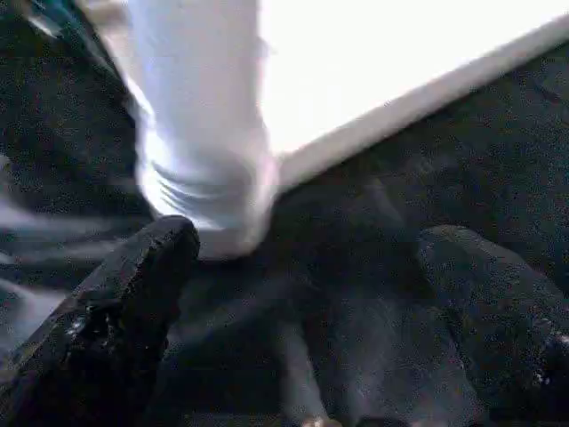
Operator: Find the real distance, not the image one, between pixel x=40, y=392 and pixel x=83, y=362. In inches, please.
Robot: Estimated: 0.3 in.
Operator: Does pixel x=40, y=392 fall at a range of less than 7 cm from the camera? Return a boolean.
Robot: True
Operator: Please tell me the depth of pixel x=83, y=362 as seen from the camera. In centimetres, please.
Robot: Its depth is about 5.6 cm.
